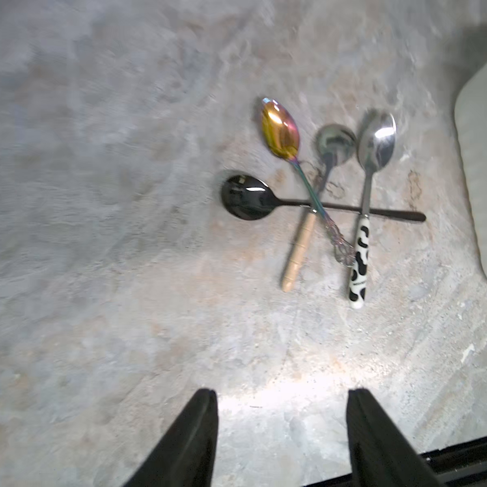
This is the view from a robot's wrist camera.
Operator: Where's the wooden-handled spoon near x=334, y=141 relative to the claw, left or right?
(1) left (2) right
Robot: 2
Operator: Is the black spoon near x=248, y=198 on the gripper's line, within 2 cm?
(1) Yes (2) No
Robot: 2
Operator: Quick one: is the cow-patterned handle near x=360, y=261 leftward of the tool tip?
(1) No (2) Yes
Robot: 1
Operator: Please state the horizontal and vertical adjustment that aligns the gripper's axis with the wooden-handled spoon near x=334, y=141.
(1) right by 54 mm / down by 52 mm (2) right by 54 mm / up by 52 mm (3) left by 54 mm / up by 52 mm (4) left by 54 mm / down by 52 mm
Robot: 2
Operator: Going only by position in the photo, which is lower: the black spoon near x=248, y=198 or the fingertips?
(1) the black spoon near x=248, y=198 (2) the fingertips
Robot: 2
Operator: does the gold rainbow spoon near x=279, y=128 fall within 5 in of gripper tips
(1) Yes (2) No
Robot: 2
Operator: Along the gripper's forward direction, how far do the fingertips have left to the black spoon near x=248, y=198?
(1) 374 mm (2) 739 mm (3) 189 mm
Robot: 3
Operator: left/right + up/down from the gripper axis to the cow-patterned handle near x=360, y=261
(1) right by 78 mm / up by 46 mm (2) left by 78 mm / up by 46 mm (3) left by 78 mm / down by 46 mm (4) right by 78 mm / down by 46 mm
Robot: 4
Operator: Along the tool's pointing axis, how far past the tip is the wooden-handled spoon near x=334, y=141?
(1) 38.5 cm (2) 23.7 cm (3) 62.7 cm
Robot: 2
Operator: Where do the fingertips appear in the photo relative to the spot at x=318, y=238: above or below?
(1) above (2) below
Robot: 2
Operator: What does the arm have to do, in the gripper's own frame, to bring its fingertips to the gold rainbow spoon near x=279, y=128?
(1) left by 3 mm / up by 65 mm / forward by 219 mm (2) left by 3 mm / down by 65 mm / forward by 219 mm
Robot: 1
